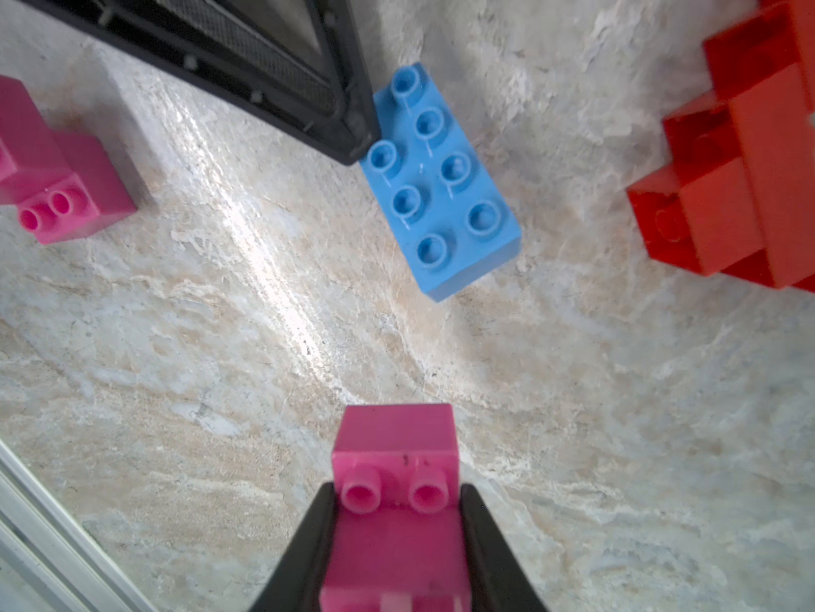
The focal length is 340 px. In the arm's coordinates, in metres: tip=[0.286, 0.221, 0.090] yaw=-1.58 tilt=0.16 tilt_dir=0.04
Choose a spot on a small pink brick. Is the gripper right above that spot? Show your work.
Small pink brick: at (395, 460)
Spot straight below the gripper: (408, 502)
Error right in the picture: about -0.003 m
Error up in the picture: about 0.017 m
Picture right, in the arm's axes = (cos(yaw), sin(yaw)) = (cos(-1.58), sin(-1.58)) = (-0.009, -1.000)
Picture up, in the arm's axes = (-sin(yaw), cos(yaw)) = (1.000, -0.009)
Move = error right * picture right + error up * picture up = -0.003 * (-0.009, -1.000) + 0.017 * (1.000, -0.009) = (0.017, 0.003) m
Goal = tip + move = (0.286, 0.221) + (0.017, 0.003) = (0.303, 0.224) m
Length of the move = sqrt(0.017^2 + 0.003^2) = 0.017 m
Lined up (within 0.02 m)? 0.017 < 0.02, so yes
